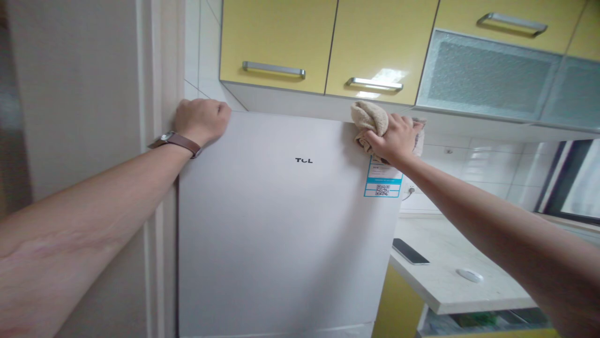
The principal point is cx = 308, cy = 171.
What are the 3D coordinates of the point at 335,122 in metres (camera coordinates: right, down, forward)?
(0.059, -0.145, 0.323)

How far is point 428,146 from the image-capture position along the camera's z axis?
1.019 metres

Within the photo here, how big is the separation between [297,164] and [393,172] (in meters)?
0.244

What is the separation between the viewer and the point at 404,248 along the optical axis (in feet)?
2.088

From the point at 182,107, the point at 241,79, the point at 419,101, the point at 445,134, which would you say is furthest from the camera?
the point at 445,134

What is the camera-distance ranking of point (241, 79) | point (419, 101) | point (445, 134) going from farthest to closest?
point (445, 134) > point (419, 101) > point (241, 79)

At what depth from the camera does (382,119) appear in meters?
0.280

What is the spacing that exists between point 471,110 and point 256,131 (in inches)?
33.71

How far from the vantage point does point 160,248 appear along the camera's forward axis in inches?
12.54

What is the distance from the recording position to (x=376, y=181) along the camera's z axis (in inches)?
14.27

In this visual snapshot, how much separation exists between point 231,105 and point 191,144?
1.284 feet

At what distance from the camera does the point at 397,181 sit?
0.373 meters

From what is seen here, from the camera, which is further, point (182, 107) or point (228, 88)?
point (228, 88)

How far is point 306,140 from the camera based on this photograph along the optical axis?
12.72 inches

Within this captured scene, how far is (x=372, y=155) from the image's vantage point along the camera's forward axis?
0.345m

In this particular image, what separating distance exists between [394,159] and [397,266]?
0.586 m

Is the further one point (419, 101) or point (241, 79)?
point (419, 101)

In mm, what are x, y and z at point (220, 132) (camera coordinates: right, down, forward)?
(-172, -100, 282)

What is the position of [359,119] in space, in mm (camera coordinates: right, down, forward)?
(101, -140, 294)

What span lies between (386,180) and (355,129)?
18.6 centimetres

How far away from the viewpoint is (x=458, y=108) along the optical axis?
0.583m

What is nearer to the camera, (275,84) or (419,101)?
(275,84)

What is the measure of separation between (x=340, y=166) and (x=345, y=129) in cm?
11.0
